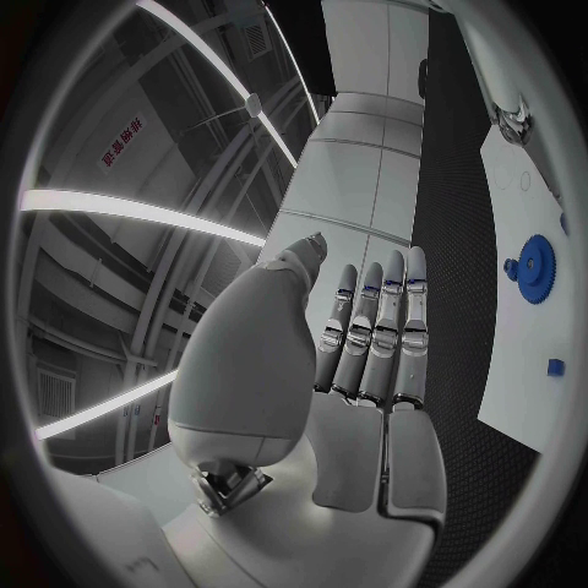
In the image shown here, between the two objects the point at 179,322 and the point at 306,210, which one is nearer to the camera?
the point at 306,210

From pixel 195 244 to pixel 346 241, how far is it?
6.880ft

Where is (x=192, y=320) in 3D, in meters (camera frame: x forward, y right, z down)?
(2.491, -1.741, 0.314)

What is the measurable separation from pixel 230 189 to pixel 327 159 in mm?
1691

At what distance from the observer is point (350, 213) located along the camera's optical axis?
1.238 meters

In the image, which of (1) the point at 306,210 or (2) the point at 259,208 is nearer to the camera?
(1) the point at 306,210

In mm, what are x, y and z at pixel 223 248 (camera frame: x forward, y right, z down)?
(2805, -1315, -709)

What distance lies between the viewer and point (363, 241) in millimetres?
1152

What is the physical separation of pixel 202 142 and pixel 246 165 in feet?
2.641

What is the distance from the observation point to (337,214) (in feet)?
4.199

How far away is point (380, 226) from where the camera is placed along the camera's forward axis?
112.7cm

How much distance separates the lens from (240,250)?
119.97 inches

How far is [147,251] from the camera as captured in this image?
1547 millimetres

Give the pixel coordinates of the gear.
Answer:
(535,259)

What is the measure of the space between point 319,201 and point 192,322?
2424mm

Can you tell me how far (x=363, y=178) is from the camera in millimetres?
1265

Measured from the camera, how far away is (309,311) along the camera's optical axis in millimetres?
1157

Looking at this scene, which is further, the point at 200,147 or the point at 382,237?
the point at 200,147
